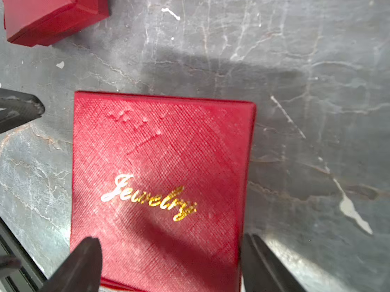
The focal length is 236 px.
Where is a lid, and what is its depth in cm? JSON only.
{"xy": [161, 158], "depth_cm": 10.0}
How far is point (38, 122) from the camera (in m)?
0.230
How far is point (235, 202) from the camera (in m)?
0.092
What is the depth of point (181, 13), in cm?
14.4
